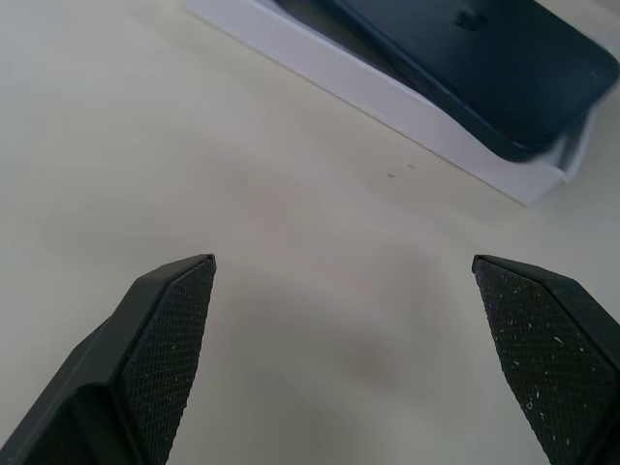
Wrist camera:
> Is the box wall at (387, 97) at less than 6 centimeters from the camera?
no
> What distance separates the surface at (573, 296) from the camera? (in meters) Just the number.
0.070
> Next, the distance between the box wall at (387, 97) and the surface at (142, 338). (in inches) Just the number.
5.0
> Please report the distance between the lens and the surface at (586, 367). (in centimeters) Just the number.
6.1
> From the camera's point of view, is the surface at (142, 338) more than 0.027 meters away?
yes
